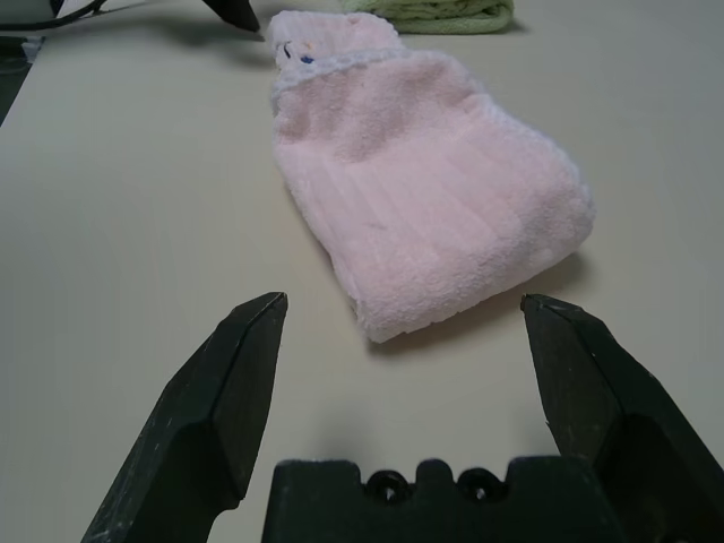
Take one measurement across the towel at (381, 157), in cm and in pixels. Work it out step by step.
Actual size ~ 11.8 cm
Opposite edges: (295, 202), (493, 100)
Apparent size = sqrt((493 - 295)**2 + (202 - 100)**2) = 223 px
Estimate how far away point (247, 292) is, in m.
0.21
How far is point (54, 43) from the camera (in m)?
0.39
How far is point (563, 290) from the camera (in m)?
0.23
